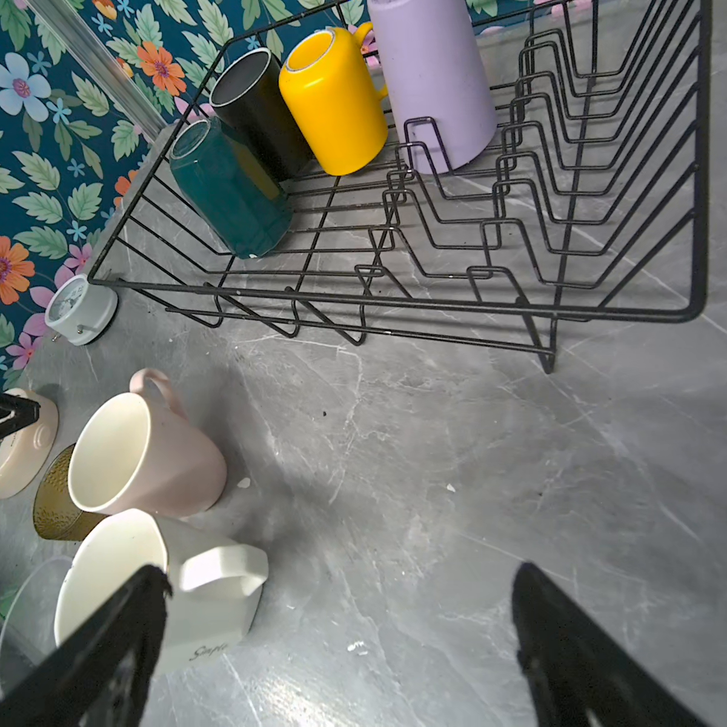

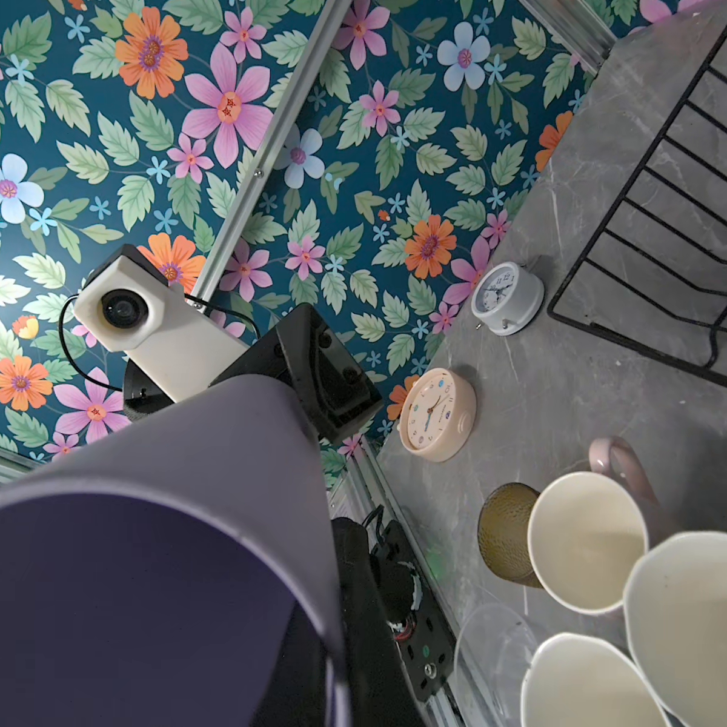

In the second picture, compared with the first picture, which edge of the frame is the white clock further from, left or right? left
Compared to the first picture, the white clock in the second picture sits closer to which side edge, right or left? right
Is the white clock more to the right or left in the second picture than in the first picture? right
